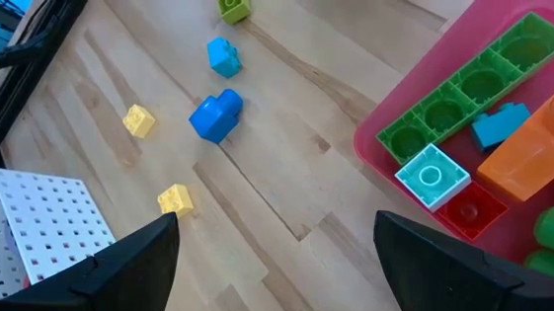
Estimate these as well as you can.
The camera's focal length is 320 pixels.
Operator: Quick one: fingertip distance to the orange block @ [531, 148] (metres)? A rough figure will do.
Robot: Roughly 0.17 m.
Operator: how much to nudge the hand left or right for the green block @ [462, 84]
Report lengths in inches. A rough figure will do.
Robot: Looks like 6 in to the right.
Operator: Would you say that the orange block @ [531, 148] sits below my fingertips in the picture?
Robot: No.
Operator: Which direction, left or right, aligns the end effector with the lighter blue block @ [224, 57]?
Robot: It's left for the lighter blue block @ [224, 57].
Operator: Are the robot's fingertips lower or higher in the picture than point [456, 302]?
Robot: In the picture, the robot's fingertips appear higher than point [456, 302].
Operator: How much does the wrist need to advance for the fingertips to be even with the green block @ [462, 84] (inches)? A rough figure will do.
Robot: That'd be 6 in.
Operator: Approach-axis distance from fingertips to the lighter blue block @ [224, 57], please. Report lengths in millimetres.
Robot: Approx. 275 mm.
